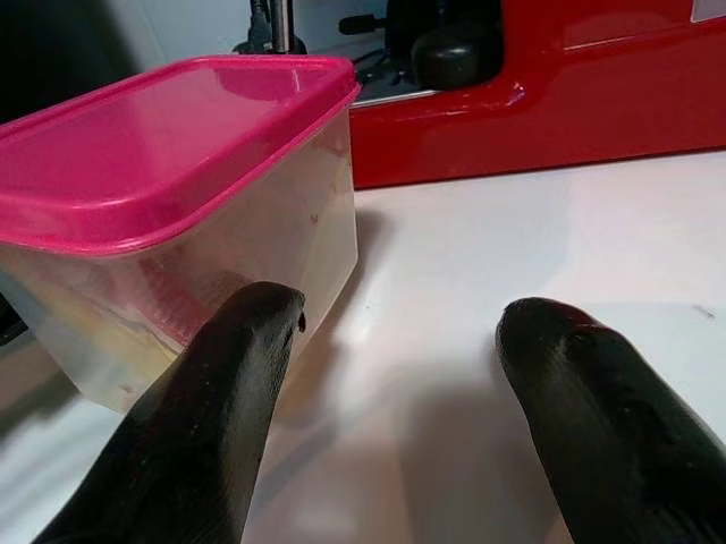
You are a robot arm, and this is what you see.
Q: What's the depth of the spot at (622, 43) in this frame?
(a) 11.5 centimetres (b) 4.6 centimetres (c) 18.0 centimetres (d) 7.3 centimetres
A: c
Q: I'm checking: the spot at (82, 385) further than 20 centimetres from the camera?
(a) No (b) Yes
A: a
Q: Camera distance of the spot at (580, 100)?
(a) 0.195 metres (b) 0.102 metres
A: a
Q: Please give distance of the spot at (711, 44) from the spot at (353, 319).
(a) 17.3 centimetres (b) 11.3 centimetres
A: a
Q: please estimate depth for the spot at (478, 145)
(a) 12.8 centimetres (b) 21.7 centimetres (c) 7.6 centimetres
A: b
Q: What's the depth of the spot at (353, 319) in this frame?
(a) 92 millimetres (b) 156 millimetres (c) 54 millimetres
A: b
